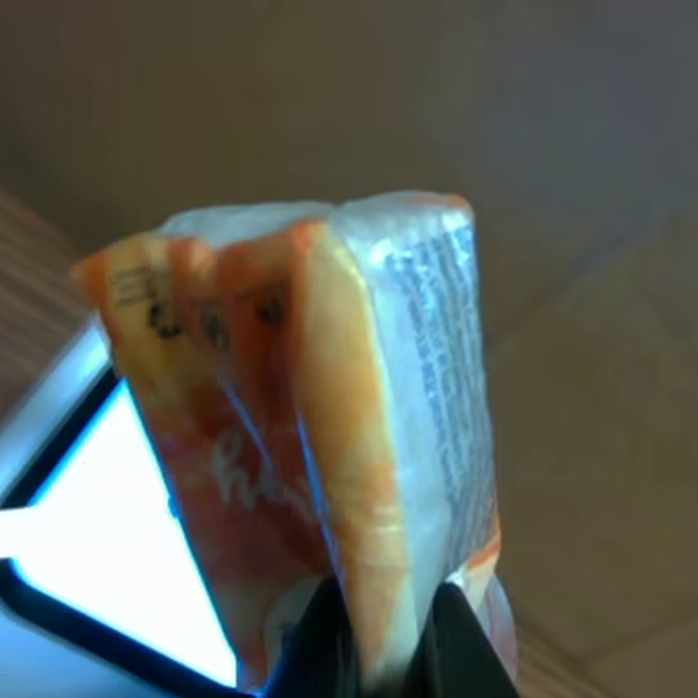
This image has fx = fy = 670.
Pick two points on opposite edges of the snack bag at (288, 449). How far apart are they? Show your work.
Actual size ≈ 4.5 cm
Opposite edges: (162, 462), (490, 430)
Apparent size = √((490 - 162)² + (462 - 430)²) = 330 px
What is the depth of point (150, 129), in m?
0.239
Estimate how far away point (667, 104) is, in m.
0.182
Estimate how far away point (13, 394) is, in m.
0.204
